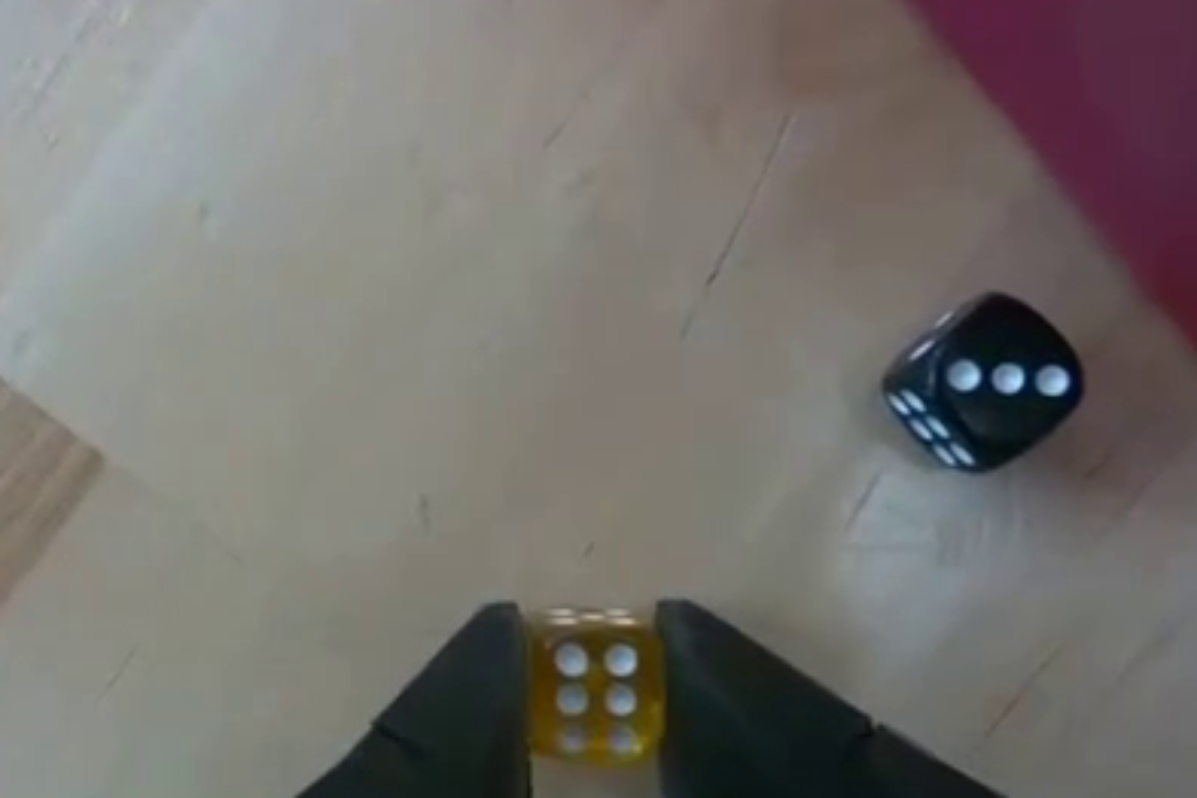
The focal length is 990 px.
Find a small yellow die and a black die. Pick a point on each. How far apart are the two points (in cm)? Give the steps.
Small yellow die: at (595, 683), depth ≈ 10.0 cm
Black die: at (985, 391), depth ≈ 9.5 cm
Offset across the image ≈ 4.7 cm
Depth offset = 10.0 − 9.5 = 0.5 cm
Total distance = √(offset across the image² + depth offset²) = √(4.7² + 0.5²) = 4.7 cm
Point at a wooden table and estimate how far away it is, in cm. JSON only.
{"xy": [132, 336], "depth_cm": 11.4}
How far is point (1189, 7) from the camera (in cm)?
10.6
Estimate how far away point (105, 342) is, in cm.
11.4
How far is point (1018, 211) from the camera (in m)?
0.11
